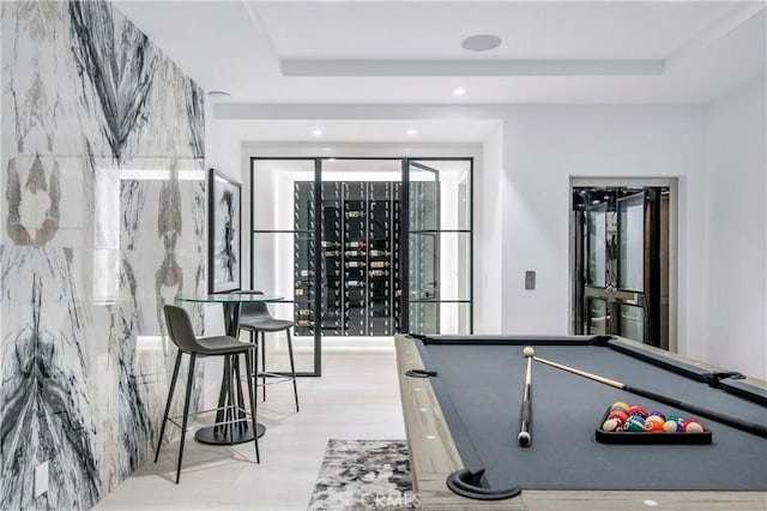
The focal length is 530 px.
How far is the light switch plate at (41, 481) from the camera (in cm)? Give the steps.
Edges: (41, 463), (41, 495)
True span ≈ 13.2 cm
Span in the image = 495 − 463 = 32 px
Distance from the camera = focal length × true span / span in the image = 530 × 13.2 / 32 = 218.6 cm
